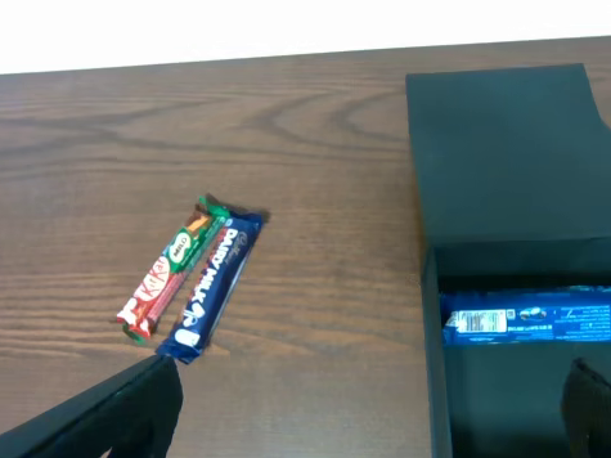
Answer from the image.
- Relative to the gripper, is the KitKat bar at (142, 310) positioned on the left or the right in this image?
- left
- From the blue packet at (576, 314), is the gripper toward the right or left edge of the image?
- left
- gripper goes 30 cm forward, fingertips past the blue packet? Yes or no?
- yes
